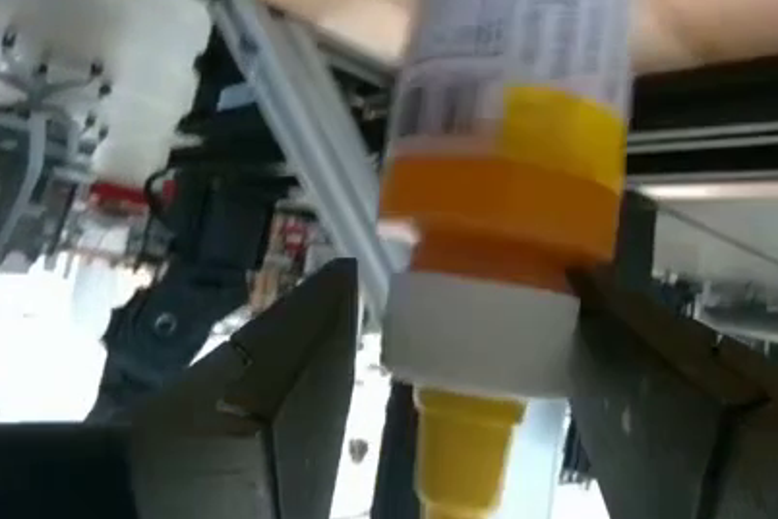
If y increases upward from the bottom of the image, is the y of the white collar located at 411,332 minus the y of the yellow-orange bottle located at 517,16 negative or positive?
negative
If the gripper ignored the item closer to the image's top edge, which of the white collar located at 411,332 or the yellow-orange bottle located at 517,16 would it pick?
the white collar
